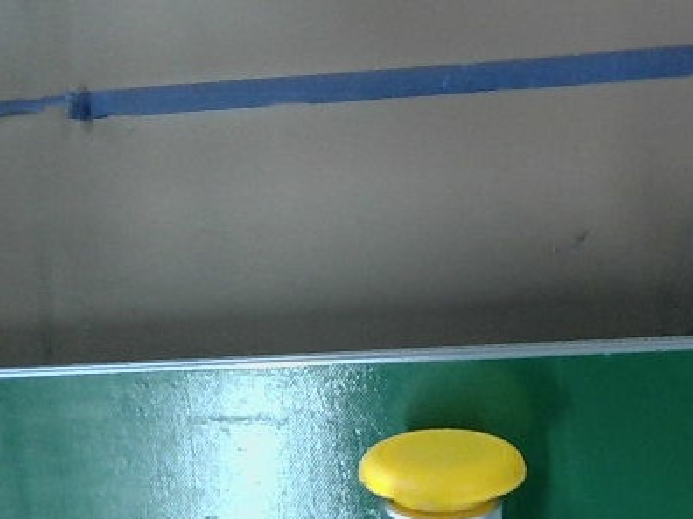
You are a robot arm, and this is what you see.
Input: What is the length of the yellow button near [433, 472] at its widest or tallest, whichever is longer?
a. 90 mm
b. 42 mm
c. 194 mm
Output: b
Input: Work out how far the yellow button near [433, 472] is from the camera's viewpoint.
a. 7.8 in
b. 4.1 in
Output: a
